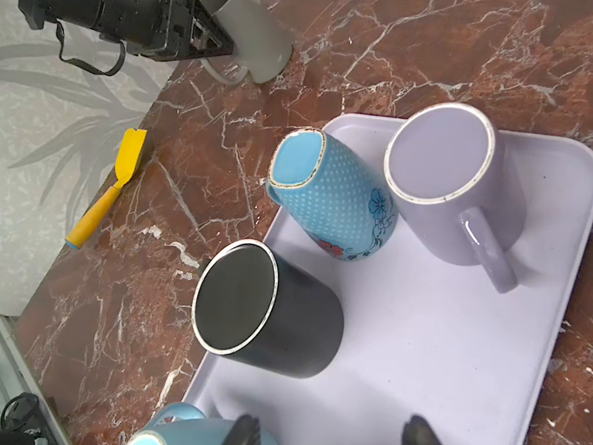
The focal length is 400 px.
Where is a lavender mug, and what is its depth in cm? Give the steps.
Position in the image: (448, 168)
Edges: (422, 110), (501, 293)
Apparent size = √((501 - 422)² + (293 - 110)²) = 199 px
Actual size ≈ 12.5 cm
Depth = focal length × actual size / apparent size = 400 × 12.5 / 199 = 25.1 cm
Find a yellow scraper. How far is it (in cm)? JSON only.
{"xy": [83, 231], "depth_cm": 61.4}
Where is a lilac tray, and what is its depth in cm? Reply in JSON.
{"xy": [444, 350], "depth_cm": 29.2}
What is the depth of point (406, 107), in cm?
41.7
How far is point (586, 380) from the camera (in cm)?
24.4
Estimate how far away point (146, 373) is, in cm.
44.3
